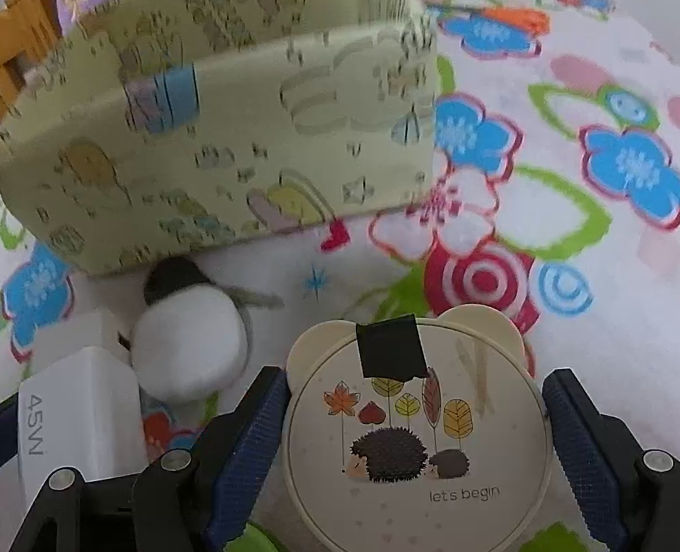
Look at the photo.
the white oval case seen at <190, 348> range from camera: 16 centimetres.
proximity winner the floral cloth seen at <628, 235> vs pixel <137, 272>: The floral cloth seen at <628, 235>.
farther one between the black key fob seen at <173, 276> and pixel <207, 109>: The black key fob seen at <173, 276>.
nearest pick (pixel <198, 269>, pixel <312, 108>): Pixel <312, 108>.
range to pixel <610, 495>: 6 centimetres.
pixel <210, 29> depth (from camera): 24 centimetres.
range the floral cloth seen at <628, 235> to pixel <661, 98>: 16 centimetres.
